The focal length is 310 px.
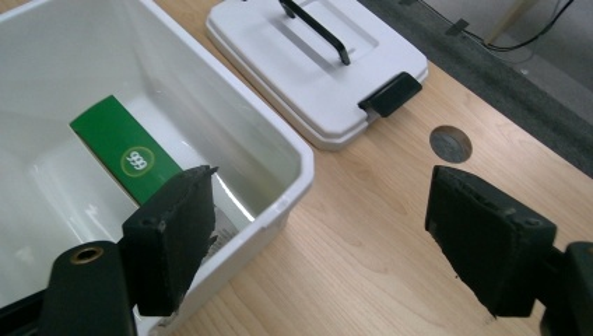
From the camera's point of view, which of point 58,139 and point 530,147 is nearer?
point 58,139

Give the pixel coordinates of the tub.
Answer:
[294,177]

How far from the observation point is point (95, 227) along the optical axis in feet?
0.901

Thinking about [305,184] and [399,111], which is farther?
[399,111]

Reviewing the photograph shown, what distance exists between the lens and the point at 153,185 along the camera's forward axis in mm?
148

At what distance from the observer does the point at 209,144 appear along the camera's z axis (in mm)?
307

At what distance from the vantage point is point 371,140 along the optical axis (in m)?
0.336

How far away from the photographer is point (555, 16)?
50.66 inches

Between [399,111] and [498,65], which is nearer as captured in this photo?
[399,111]

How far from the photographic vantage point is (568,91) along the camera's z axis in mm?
1231

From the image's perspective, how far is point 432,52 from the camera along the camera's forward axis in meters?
1.274

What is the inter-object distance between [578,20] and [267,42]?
1.570 meters

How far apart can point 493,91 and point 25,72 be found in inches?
55.27

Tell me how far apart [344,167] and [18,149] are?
0.312 m

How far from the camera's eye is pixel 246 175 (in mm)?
282

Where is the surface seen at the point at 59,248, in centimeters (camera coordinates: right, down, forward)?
(-20.7, 7.1, 26.4)

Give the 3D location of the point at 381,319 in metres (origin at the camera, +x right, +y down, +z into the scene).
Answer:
(0.074, 0.132, 0.262)

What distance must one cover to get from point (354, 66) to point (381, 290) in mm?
235
